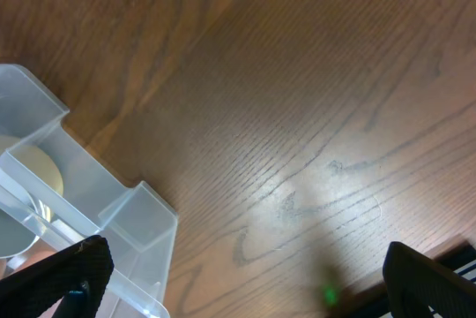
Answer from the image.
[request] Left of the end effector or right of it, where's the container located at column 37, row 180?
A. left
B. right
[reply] A
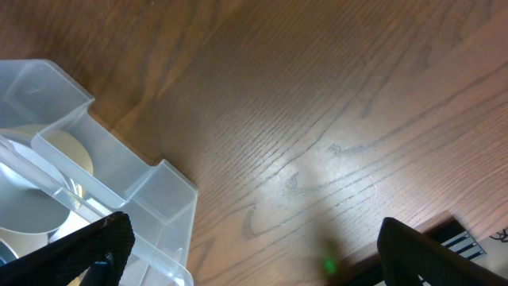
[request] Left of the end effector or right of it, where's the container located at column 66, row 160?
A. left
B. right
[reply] A
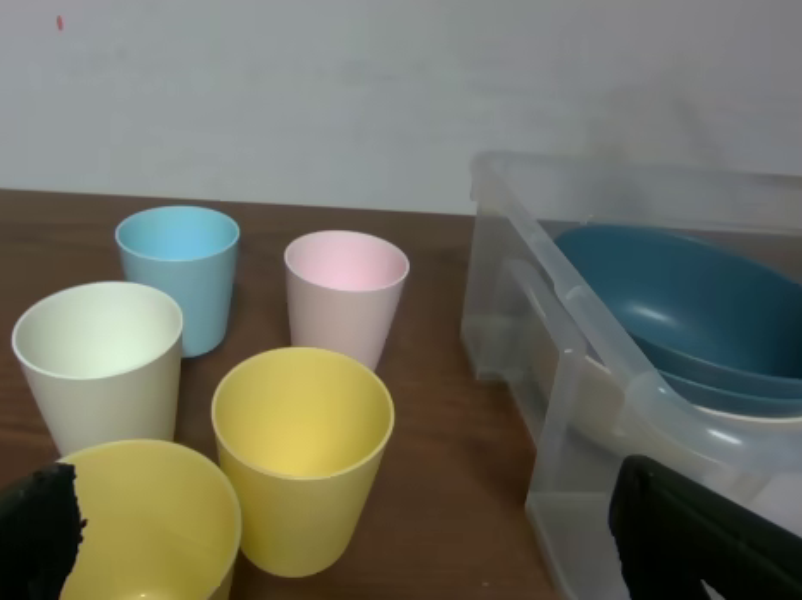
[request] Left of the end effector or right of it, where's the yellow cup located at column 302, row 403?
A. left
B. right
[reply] A
